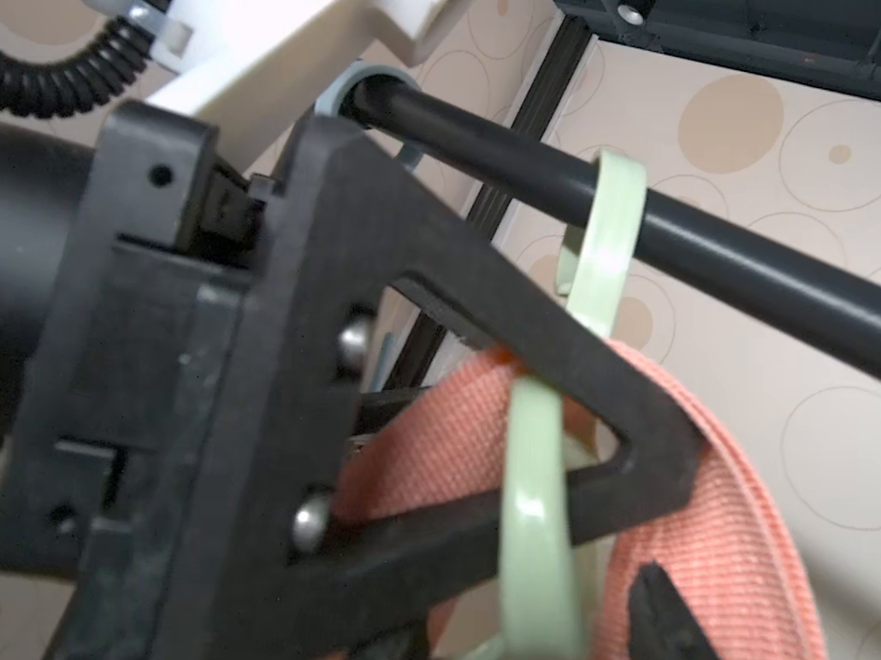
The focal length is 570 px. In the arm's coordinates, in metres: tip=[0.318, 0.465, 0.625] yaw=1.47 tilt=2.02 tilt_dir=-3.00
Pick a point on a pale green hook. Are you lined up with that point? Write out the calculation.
Pale green hook: pixel (534, 535)
Going straight down, the gripper lands at: (529, 599)
Gap right in the picture ≈ -0.006 m
Gap up in the picture ≈ -0.011 m (measured parallel to the ground, though from here the point appears above the landing spot)
Picture right, in the arm's axes = (cos(yaw), sin(yaw)) = (cos(1.47), sin(1.47)) = (0.101, 0.995)
Picture up, in the arm's axes = (-sin(yaw), cos(yaw)) = (-0.995, 0.101)
Move = gap right · picture right + gap up · picture up = -0.006 · (0.101, 0.995) + (-0.011) · (-0.995, 0.101) = (0.010, -0.007) m
New position = tip + move = (0.318, 0.465) + (0.010, -0.007) = (0.328, 0.458) m
Distance to move = √(0.010² + (-0.007)²) = 0.012 m
Lined up (within 0.02 m)? 0.012 < 0.02, so yes
